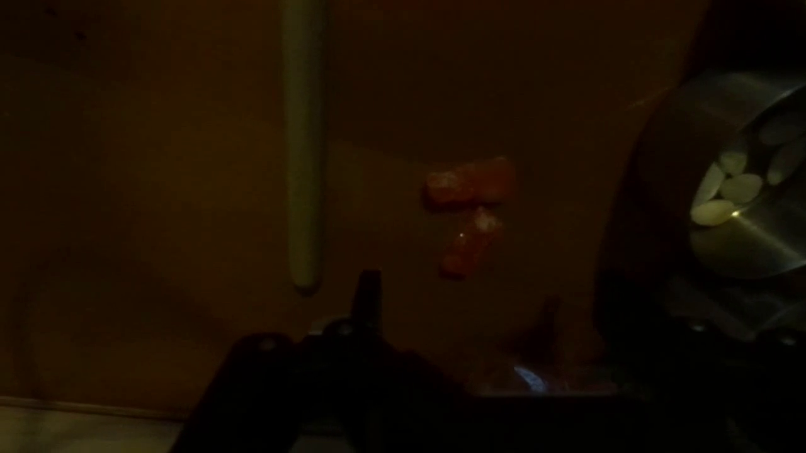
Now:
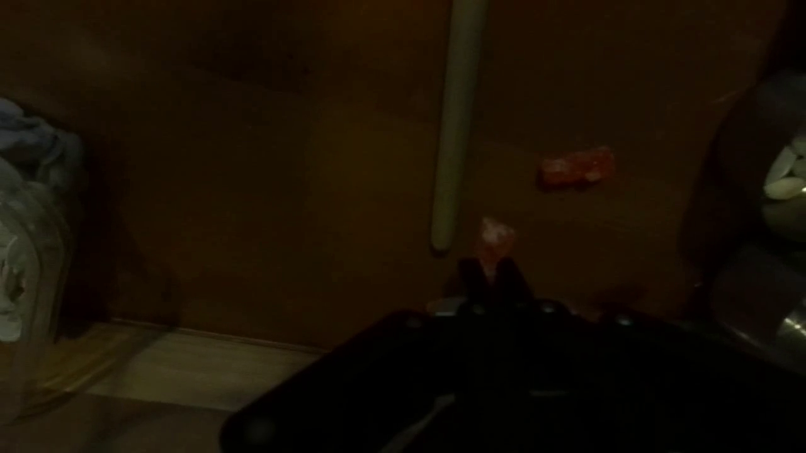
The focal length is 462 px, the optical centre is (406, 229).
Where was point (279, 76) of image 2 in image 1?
[39, 41]
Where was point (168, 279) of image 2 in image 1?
out of view
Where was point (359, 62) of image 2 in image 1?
[159, 27]
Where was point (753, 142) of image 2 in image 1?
[676, 155]
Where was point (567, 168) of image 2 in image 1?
[457, 184]
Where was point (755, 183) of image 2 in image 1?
[682, 206]
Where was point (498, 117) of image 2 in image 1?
[364, 114]
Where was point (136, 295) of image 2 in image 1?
out of view
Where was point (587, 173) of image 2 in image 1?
[482, 191]
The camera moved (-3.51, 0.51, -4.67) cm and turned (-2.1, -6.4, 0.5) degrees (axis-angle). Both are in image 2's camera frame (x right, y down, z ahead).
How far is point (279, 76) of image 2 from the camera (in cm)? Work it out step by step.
Same point in image 1: (39, 41)
Lens distortion: small
Corrected for the turn = (39, 41) rotated by (2.1, 6.4, -0.5) degrees = (111, 39)
Shift in x = 111 - 279 = -168 px
Pixels from centre = 111 - 406 = -295 px
Depth = (focal length × move right - pixels from centre × move ahead) / shift = (462 × (-3.51) - (-295) × (-4.67)) / (-168) = (-1621.62 - 1377.65) / (-168) = -2999.27 / (-168) = 17.9 cm
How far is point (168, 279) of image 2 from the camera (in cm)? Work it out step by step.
Same point in image 1: out of view, so can't triangulate
Depth ≈ 23.8 cm
